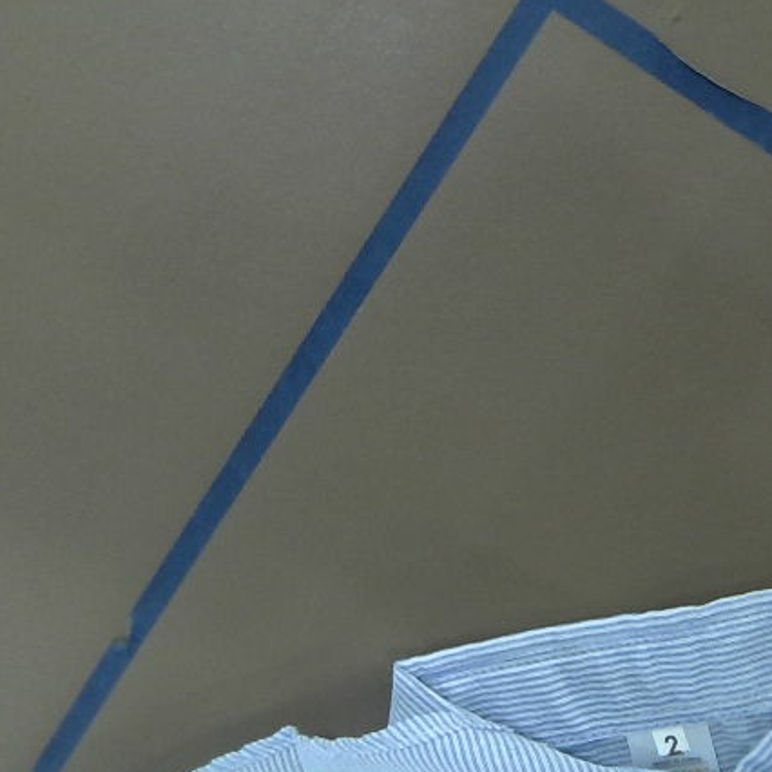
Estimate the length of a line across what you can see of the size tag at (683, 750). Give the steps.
Physical size: about 2.6 cm
Edges: (631, 750), (714, 750)
Size in the image = 714 - 631 = 83 px
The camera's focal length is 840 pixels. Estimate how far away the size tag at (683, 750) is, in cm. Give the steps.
Depth = focal length * physical size / size in the image = 840 * 2.6 / 83 = 26.3 cm
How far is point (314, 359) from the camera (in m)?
0.277
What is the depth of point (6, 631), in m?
0.308
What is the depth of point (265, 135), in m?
0.275
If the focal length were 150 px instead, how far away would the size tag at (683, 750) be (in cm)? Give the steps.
Depth = focal length * physical size / size in the image = 150 * 2.6 / 83 = 4.7 cm
